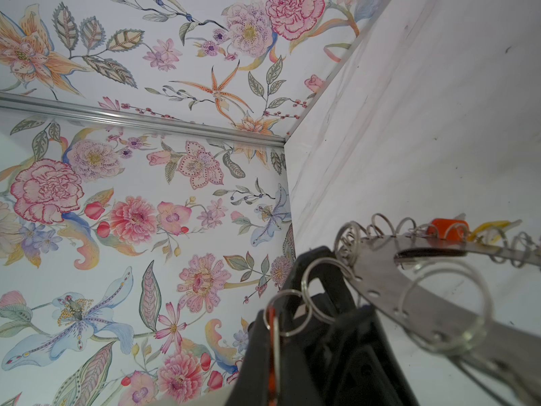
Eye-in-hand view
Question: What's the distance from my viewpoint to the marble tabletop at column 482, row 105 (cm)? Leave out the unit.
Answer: 28.1

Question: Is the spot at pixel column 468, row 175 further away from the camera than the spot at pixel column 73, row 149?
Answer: no

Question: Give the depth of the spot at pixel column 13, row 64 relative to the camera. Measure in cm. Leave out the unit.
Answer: 53.4

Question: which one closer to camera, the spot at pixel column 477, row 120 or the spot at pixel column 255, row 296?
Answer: spot at pixel column 477, row 120

